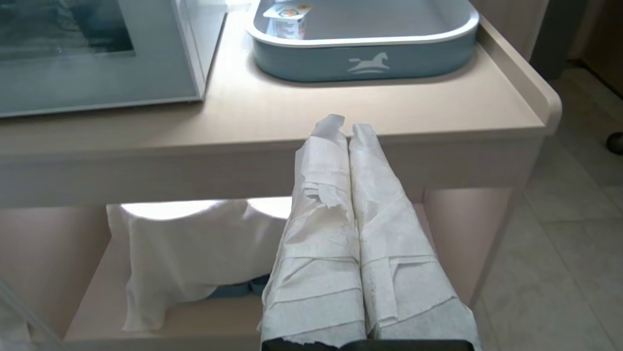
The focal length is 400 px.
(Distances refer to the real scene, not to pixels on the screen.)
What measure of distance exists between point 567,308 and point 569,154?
2.471 feet

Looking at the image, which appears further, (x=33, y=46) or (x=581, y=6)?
(x=581, y=6)

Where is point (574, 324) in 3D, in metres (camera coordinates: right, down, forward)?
(0.800, 0.456, 1.201)

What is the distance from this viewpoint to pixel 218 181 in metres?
0.506

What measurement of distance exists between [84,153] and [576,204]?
1.673 meters

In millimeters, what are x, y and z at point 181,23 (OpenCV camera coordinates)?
(-150, -173, 451)

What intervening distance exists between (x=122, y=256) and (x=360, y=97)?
2.441 feet

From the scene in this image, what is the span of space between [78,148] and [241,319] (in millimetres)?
509

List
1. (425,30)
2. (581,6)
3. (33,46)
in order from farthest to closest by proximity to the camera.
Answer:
(581,6), (425,30), (33,46)

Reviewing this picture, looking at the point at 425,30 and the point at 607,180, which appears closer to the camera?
the point at 425,30

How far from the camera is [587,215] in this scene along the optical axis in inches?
58.32

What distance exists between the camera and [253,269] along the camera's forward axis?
2.586 feet

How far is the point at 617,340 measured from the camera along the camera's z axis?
117.2cm

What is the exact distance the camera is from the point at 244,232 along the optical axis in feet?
2.425

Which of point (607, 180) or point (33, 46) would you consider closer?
point (33, 46)

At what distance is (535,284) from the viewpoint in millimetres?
1293

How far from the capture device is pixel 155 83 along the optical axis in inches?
19.48

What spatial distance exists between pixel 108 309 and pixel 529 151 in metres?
0.868

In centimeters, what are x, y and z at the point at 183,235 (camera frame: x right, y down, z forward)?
(-24.4, 11.4, 74.7)

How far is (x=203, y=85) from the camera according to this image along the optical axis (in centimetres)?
52.3

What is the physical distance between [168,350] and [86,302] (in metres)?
0.215

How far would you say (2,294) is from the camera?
704 mm

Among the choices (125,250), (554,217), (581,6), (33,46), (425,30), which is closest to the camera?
(33,46)
